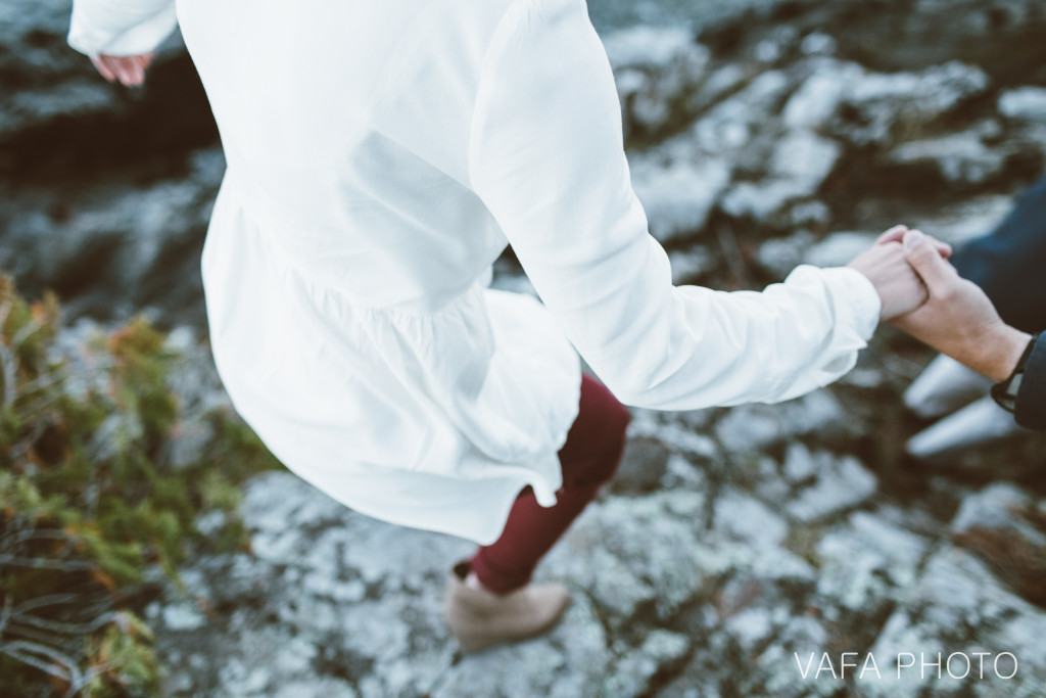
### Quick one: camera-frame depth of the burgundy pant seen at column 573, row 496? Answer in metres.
Around 1.18 m

